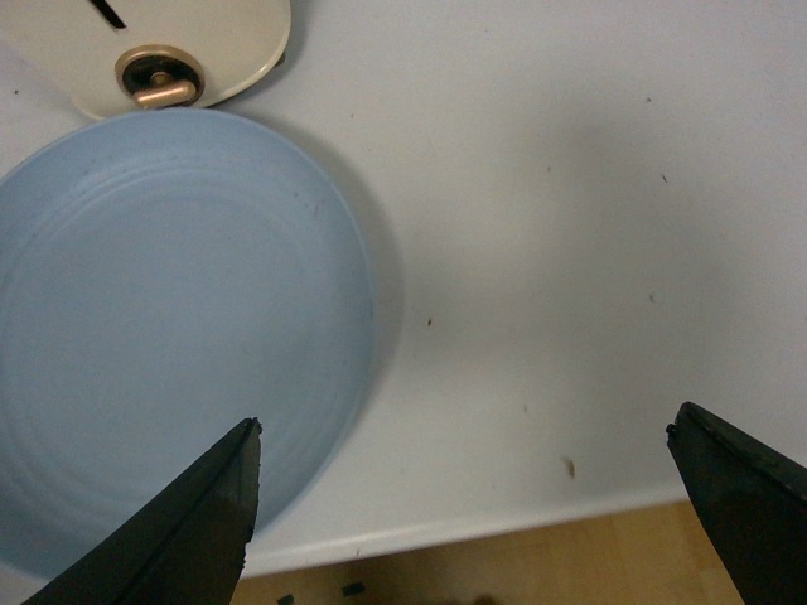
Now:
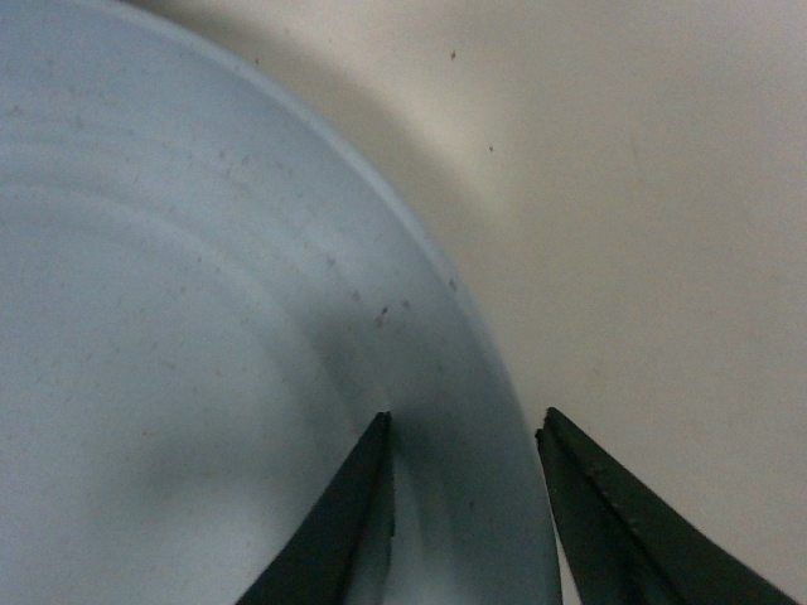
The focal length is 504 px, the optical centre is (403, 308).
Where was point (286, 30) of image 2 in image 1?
[295, 123]
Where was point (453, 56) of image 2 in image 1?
[362, 125]
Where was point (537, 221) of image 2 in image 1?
[400, 185]
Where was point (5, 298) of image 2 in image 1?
[189, 231]
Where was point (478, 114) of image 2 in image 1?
[374, 146]
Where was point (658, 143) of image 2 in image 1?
[451, 149]
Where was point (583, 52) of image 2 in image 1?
[417, 118]
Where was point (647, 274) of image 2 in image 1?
[448, 201]
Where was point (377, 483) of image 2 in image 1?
on the gripper
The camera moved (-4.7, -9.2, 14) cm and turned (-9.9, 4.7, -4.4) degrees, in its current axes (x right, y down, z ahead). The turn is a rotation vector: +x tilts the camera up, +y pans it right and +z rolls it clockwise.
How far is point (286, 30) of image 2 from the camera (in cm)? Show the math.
Same point in image 1: (295, 123)
Lens distortion: small
Corrected for the turn = (295, 123) rotated by (9.9, -4.7, 4.4) degrees = (259, 0)
Shift in y = 0 - 30 = -30 px
Pixels from centre = 0 - 308 = -308 px
Depth = (focal length · move down - pixels from centre · move ahead) / shift = (504 · (-9.2) - (-308) · 14) / (-30) = (-4636.8 - (-4312)) / (-30) = -324.8 / (-30) = 10.8 cm
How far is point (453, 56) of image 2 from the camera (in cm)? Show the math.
Same point in image 1: (362, 125)
Lens distortion: small
Corrected for the turn = (362, 125) rotated by (9.9, -4.7, 4.4) degrees = (334, 12)
Shift in x = 334 - 453 = -119 px
Pixels from centre = 334 - 403 = -69 px
Depth = (focal length · move right - pixels from centre · move ahead) / shift = (504 · (-4.7) - (-69) · 14) / (-119) = (-2368.8 - (-966)) / (-119) = -1402.8 / (-119) = 11.8 cm
